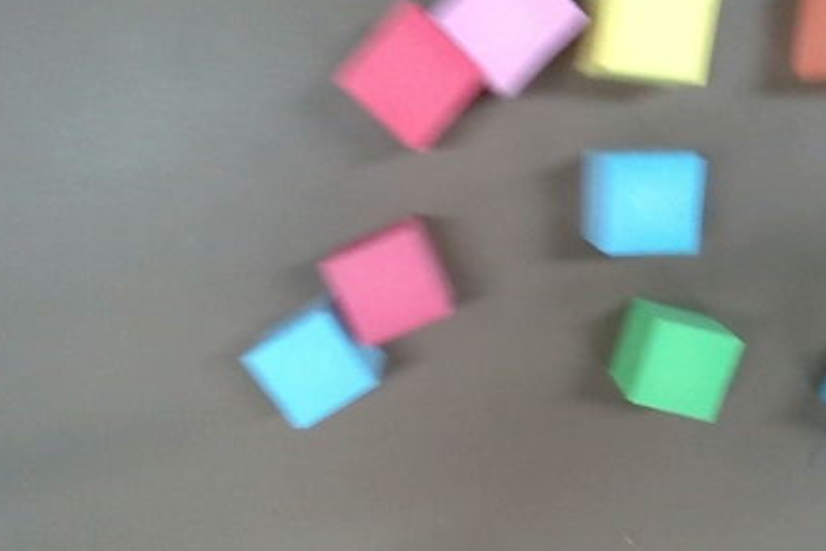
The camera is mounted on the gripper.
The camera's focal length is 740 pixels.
Operator: Which side of the light blue block at pixel x=640, y=192, left or right in the camera view, faces away from the pink block at pixel x=506, y=12?
[A] right
[B] left
Robot: A
Operator: Would pulling the pink block at pixel x=506, y=12 toward the light blue block at pixel x=640, y=192 mean dragging it to the right in the image?
[A] yes
[B] no
Robot: A
Operator: Sliding a ruler held flat across the picture from its top edge downward, which of the light blue block at pixel x=640, y=192 or the green block at pixel x=675, y=360 does the ruler reach first?
[A] the light blue block
[B] the green block
Robot: A
